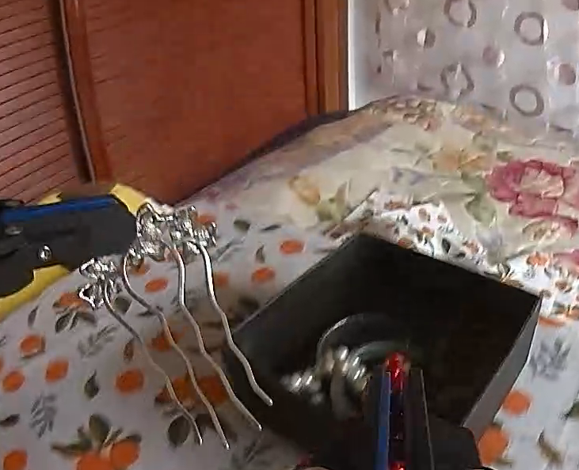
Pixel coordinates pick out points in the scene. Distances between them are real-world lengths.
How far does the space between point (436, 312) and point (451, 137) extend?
41.82 inches

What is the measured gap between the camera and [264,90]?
1251 mm

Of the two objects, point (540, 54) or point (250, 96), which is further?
point (540, 54)

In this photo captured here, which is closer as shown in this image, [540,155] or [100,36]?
[100,36]

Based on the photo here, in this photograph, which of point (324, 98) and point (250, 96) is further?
point (324, 98)

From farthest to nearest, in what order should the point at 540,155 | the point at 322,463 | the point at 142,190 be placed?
the point at 540,155, the point at 142,190, the point at 322,463

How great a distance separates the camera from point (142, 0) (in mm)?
891

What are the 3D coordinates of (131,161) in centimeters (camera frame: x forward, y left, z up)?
(99.8, 34.2, 15.5)

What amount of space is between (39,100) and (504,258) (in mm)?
907

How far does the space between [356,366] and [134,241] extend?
0.138 metres

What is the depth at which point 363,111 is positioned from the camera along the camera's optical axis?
1.393 metres

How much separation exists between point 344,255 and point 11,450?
0.850 ft

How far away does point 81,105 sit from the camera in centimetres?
86.1

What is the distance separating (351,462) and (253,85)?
1.212 meters

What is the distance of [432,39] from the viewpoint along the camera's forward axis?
6.591 ft

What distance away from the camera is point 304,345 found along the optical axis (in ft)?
0.980

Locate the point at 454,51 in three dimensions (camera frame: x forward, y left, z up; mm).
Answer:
(1969, -695, 826)

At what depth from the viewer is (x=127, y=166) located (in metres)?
0.994

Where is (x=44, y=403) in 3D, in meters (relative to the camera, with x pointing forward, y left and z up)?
(0.293, 0.174, -0.110)

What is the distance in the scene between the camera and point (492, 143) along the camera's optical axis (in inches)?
48.24

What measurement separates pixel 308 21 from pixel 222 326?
1.151 metres

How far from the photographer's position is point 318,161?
1.079 metres

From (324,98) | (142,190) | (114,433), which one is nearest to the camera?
(114,433)
